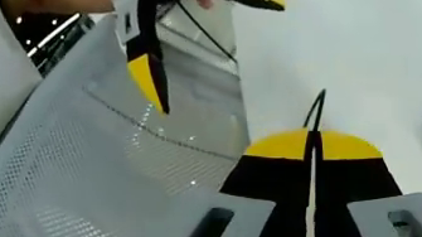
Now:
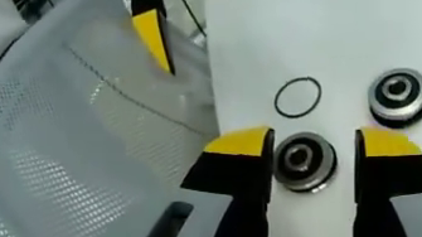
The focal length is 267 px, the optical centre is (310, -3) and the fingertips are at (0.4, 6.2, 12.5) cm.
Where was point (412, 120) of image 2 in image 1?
out of view
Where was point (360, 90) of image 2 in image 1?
[412, 119]
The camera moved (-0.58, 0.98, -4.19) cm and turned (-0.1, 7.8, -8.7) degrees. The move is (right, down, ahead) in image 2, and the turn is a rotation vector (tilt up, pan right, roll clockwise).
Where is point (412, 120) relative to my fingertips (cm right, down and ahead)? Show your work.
In image 1: out of view, so can't triangulate
Depth by eye ≈ 15.3 cm
Right of the camera ≈ 6.7 cm
Down from the camera ≈ 8.1 cm
From the fingertips = (right, down, depth) - fingertips = (6.7, 8.1, 15.3) - (0.4, 6.2, 12.5) = (6.3, 1.9, 2.8) cm
Between the fingers? no
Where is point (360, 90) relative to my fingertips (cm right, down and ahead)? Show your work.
In image 1: (412, 119)
Lens distortion: too large to triangulate
Depth by eye ≈ 20.2 cm
Right of the camera ≈ 4.0 cm
Down from the camera ≈ 7.4 cm
From the fingertips = (right, down, depth) - fingertips = (4.0, 7.4, 20.2) - (0.4, 6.2, 12.5) = (3.6, 1.2, 7.7) cm
Between the fingers? no
